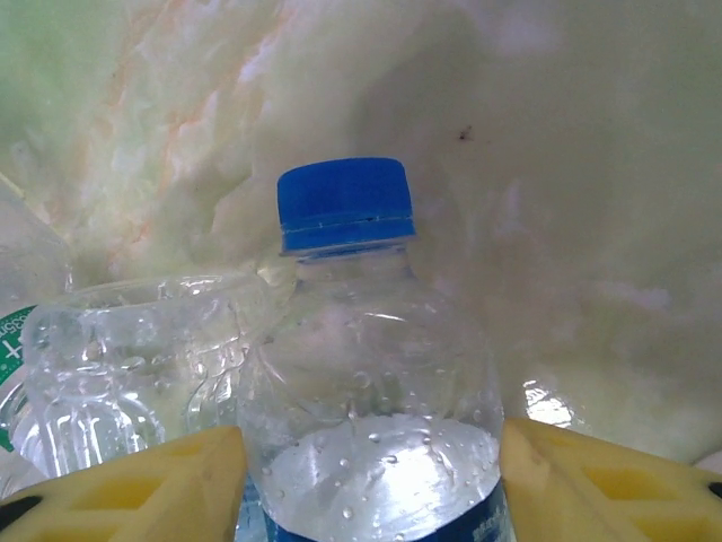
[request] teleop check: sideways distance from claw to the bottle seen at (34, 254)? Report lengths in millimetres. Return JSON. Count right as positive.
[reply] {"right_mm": -129}
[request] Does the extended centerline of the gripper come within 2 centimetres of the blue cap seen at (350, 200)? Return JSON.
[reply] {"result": false}
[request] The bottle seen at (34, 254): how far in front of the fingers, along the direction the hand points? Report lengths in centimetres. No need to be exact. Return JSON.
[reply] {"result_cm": 9}
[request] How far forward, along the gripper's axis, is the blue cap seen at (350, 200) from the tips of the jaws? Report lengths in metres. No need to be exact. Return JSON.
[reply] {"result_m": 0.02}
